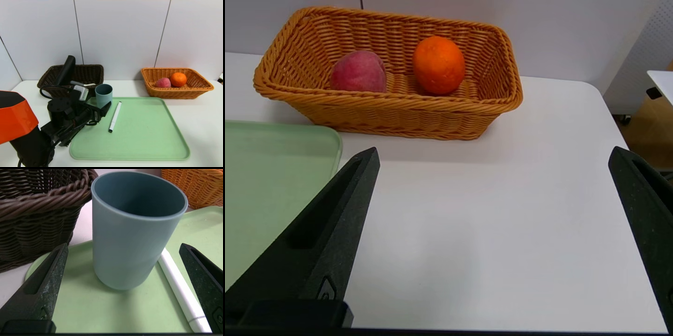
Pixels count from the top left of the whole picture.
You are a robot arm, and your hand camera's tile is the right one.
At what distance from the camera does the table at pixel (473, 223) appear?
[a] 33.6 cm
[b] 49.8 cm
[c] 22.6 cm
a
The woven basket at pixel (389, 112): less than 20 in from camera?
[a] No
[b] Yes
b
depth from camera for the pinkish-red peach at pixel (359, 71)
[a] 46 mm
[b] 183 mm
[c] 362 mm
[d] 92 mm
c
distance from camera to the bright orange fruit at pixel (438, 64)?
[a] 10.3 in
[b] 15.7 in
b
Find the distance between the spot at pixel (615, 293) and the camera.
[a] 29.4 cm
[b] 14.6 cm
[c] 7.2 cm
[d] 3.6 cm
a
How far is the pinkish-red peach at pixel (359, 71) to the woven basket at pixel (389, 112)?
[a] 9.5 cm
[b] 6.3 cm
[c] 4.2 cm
b
